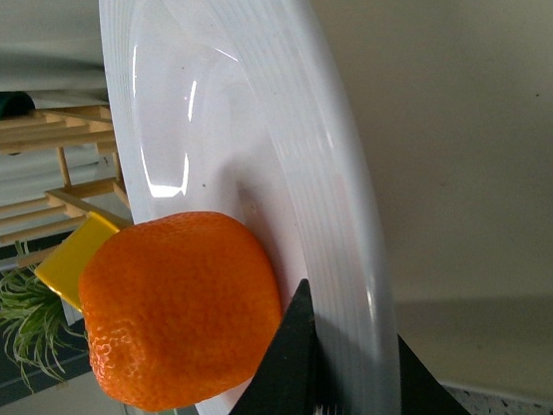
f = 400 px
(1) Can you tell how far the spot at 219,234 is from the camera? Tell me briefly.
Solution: Somewhere near 14.7 centimetres.
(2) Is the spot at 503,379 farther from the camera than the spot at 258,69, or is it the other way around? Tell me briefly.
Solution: I think the spot at 503,379.
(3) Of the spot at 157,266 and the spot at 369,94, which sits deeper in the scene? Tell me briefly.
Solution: The spot at 157,266.
